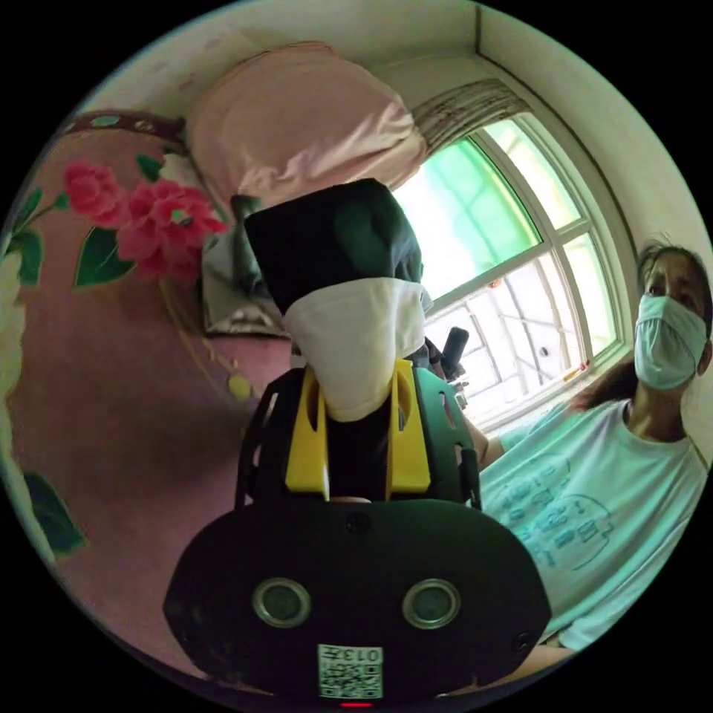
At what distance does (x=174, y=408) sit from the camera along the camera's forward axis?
1.007 ft

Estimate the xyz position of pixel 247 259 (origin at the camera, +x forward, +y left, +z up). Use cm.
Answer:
(41.6, 26.0, 24.1)

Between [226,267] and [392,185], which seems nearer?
[226,267]

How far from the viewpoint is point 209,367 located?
41.9 cm

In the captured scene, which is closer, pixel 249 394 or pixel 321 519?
pixel 321 519

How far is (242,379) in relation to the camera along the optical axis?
0.488m

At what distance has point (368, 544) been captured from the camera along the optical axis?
0.135 feet

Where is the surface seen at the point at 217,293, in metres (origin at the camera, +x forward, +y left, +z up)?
(0.464, 0.373, 0.182)

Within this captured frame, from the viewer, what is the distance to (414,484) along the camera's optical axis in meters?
0.061

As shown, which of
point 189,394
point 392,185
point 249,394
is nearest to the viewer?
point 189,394

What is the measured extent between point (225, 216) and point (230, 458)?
90.3cm

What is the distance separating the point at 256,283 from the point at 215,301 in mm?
137

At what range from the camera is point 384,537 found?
0.043 m

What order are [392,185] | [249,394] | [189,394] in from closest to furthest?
[189,394], [249,394], [392,185]

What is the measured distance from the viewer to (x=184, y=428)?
30.9 centimetres

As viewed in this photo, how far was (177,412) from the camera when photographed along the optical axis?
310mm

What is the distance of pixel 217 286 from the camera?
1.528 feet

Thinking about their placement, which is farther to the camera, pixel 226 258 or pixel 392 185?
pixel 392 185

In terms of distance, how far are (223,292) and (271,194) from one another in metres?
0.597

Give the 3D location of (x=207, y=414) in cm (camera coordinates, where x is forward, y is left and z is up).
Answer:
(36.6, 31.9, -11.0)

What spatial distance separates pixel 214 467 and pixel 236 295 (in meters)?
0.411

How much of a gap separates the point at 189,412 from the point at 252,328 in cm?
29.3

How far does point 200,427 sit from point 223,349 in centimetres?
21.6
